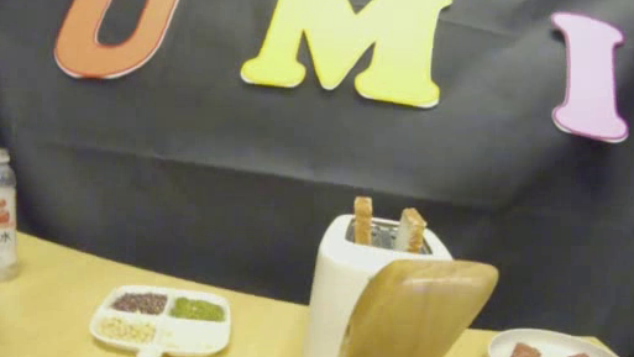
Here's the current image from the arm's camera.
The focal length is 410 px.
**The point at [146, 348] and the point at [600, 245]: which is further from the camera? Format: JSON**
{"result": "point at [600, 245]"}

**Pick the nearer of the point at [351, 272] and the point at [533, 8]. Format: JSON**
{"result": "point at [351, 272]"}

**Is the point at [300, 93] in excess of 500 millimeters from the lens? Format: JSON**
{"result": true}

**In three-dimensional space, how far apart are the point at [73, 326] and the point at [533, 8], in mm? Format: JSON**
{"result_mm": 942}

